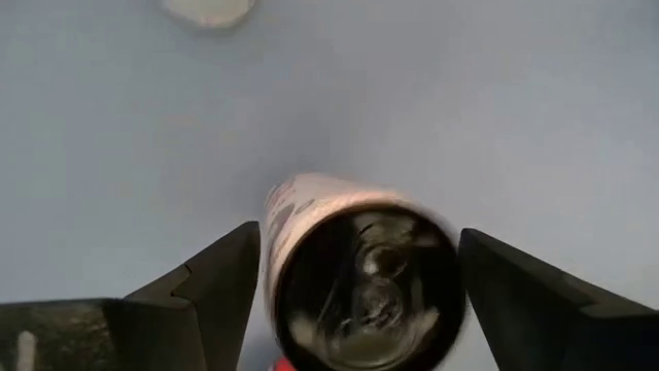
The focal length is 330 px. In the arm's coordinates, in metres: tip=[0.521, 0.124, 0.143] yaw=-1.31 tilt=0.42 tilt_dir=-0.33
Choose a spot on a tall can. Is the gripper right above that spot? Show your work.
Tall can: at (365, 292)
Spot straight below the gripper: (364, 244)
Gap right in the picture ≈ -0.003 m
Gap up in the picture ≈ -0.013 m
Picture right, in the arm's axes = (cos(yaw), sin(yaw)) = (cos(-1.31), sin(-1.31)) = (0.258, -0.966)
Picture up, in the arm's axes = (-sin(yaw), cos(yaw)) = (0.966, 0.258)
Move = gap right * picture right + gap up * picture up = -0.003 * (0.258, -0.966) + (-0.013) * (0.966, 0.258) = (-0.013, 0.000) m
New position = tip + move = (0.521, 0.124) + (-0.013, 0.000) = (0.508, 0.124) m
Length of the move = sqrt((-0.013)^2 + 0.000^2) = 0.013 m
Lined up (within 0.02 m)? 0.013 < 0.02, so yes
